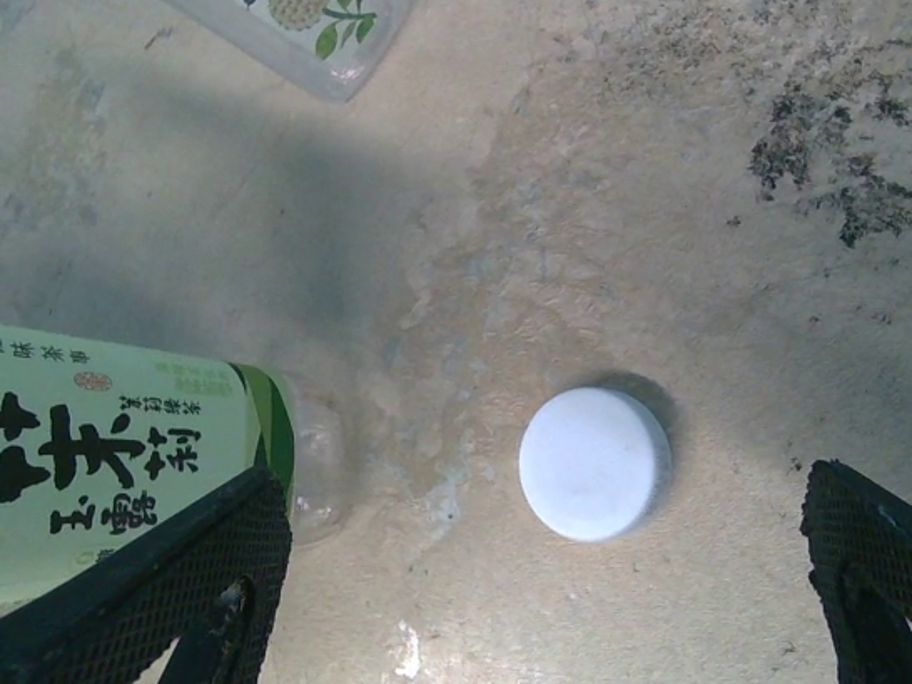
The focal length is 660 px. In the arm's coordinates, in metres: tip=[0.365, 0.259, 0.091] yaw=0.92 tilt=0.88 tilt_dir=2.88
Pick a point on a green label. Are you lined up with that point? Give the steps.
Green label: at (117, 459)
Spot straight below the gripper: (685, 496)
Gap right in the image ≈ -0.108 m
Gap up in the image ≈ 0.008 m
Image right, in the arm's axes = (cos(yaw), sin(yaw)) = (cos(0.92), sin(0.92)) = (0.606, 0.796)
Image up, in the arm's axes = (-sin(yaw), cos(yaw)) = (-0.796, 0.606)
Move = gap right × image right + gap up × image up = -0.108 × (0.606, 0.796) + 0.008 × (-0.796, 0.606) = (-0.072, -0.081) m
New position = tip + move = (0.365, 0.259) + (-0.072, -0.081) = (0.293, 0.178) m
Length of the move = √((-0.072)² + (-0.081)²) = 0.108 m
Lined up (within 0.02 m)? 0.108 ≥ 0.02, so no
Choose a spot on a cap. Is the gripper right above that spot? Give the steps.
Cap: at (593, 462)
Spot straight below the gripper: (685, 496)
Gap right in the image ≈ -0.020 m
Gap up in the image ≈ 0.008 m
Image right, in the arm's axes = (cos(yaw), sin(yaw)) = (cos(0.92), sin(0.92)) = (0.606, 0.796)
Image up, in the arm's axes = (-sin(yaw), cos(yaw)) = (-0.796, 0.606)
Move = gap right × image right + gap up × image up = -0.020 × (0.606, 0.796) + 0.008 × (-0.796, 0.606) = (-0.018, -0.011) m
New position = tip + move = (0.365, 0.259) + (-0.018, -0.011) = (0.347, 0.248) m
Length of the move = √((-0.018)² + (-0.011)²) = 0.021 m
Lined up (within 0.02 m)? 0.021 ≥ 0.02, so no
